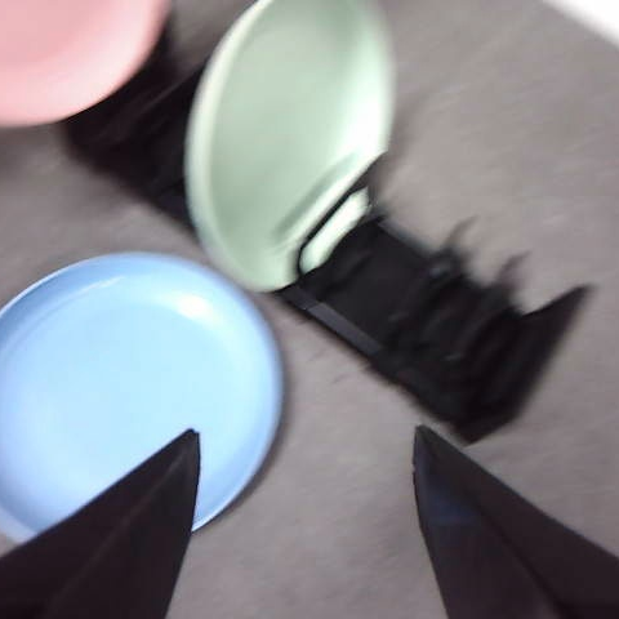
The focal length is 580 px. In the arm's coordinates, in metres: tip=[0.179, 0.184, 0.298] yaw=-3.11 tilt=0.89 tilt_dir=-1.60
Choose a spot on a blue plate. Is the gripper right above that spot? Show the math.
Blue plate: pixel (124, 351)
Where the gripper would land: (265, 573)
Error right in the image: about -0.106 m
Error up in the image: about 0.139 m
Image right, in the arm's axes = (cos(yaw), sin(yaw)) = (cos(-3.11), sin(-3.11)) = (-1.000, -0.032)
Image up, in the arm's axes = (-sin(yaw), cos(yaw)) = (0.032, -1.000)
Move = error right * image right + error up * image up = -0.106 * (-1.000, -0.032) + 0.139 * (0.032, -1.000) = (0.110, -0.136) m
New position = tip + move = (0.179, 0.184) + (0.110, -0.136) = (0.289, 0.048) m
Distance to move = sqrt(0.110^2 + (-0.136)^2) = 0.175 m
Lined up (within 0.02 m)? 0.175 >= 0.02, so no
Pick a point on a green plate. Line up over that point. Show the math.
Green plate: pixel (290, 119)
Where the gripper would land: (265, 573)
Error right in the image: about 0.003 m
Error up in the image: about 0.282 m
Image right, in the arm's axes = (cos(yaw), sin(yaw)) = (cos(-3.11), sin(-3.11)) = (-1.000, -0.032)
Image up, in the arm's axes = (-sin(yaw), cos(yaw)) = (0.032, -1.000)
Move = error right * image right + error up * image up = 0.003 * (-1.000, -0.032) + 0.282 * (0.032, -1.000) = (0.006, -0.282) m
New position = tip + move = (0.179, 0.184) + (0.006, -0.282) = (0.185, -0.098) m
Distance to move = sqrt(0.006^2 + (-0.282)^2) = 0.282 m
Lined up to begin with (within 0.02 m)? 0.282 >= 0.02, so no
